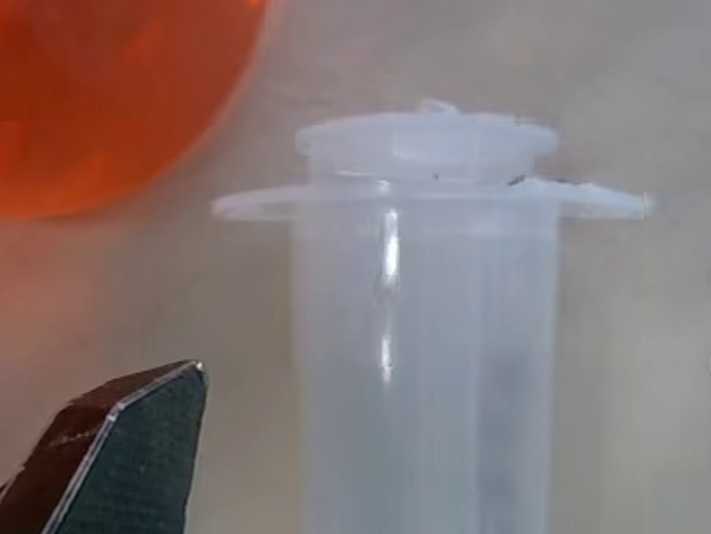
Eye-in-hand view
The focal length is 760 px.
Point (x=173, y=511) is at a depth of 9.1 cm.
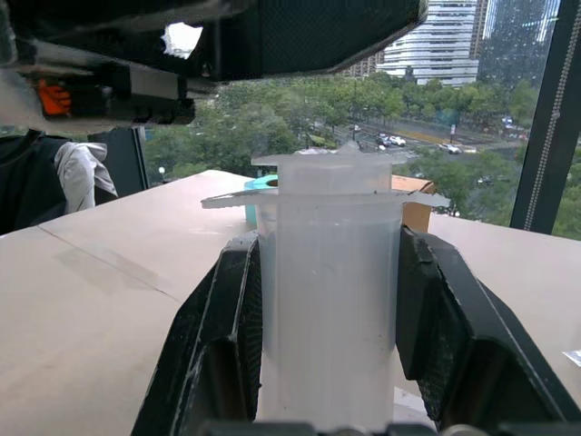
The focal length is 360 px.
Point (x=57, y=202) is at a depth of 77.3 cm.
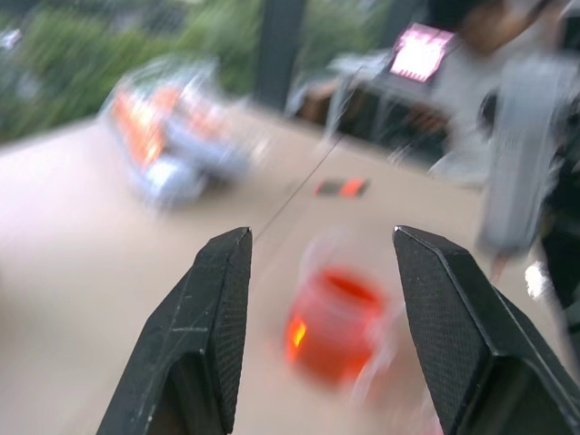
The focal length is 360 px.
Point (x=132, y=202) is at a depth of 42.7 cm.
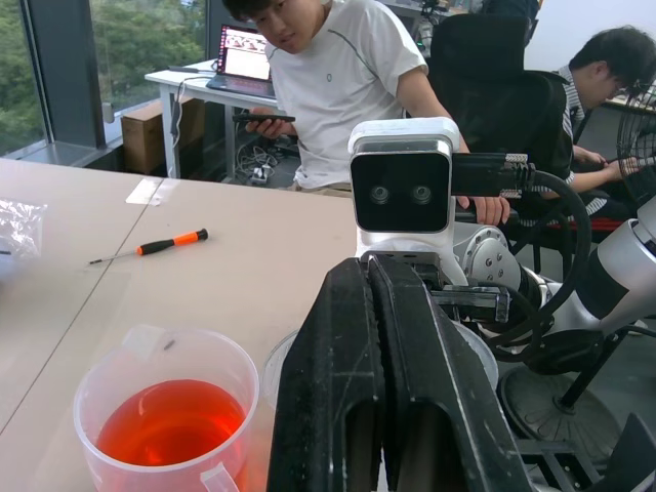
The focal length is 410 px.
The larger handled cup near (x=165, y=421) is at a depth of 25.8 cm.
